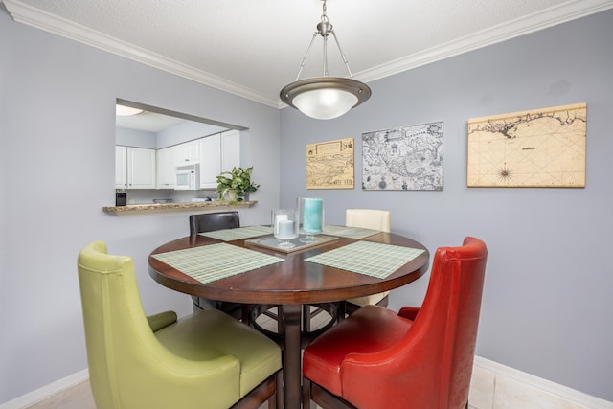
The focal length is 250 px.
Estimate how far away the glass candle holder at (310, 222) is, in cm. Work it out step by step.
Opposite edges: (310, 197), (310, 242)
Physical span ~ 26.2 cm
Span in pixels = 242 - 197 = 45 px
Distance = focal length * physical span / span in pixels = 250 * 26.2 / 45 = 145.6 cm
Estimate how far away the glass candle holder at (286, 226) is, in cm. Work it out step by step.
Opposite edges: (283, 209), (287, 248)
Physical span ~ 21.9 cm
Span in pixels = sqrt((287 - 283)**2 + (248 - 209)**2) = 39 px
Distance = focal length * physical span / span in pixels = 250 * 21.9 / 39 = 140.4 cm
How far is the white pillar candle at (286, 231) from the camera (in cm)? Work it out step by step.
Opposite edges: (285, 220), (285, 240)
Physical span ~ 10.7 cm
Span in pixels = 240 - 220 = 20 px
Distance = focal length * physical span / span in pixels = 250 * 10.7 / 20 = 133.8 cm
